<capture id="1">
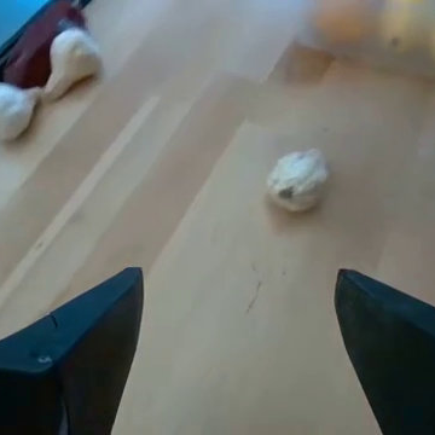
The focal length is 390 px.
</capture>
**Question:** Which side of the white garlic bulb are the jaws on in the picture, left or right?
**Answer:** Left

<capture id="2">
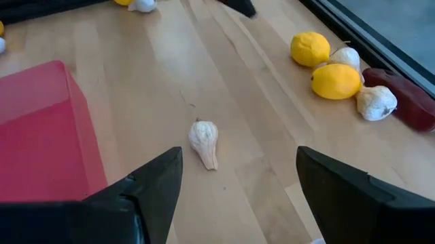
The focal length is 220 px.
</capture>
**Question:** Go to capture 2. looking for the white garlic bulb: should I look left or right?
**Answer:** Right

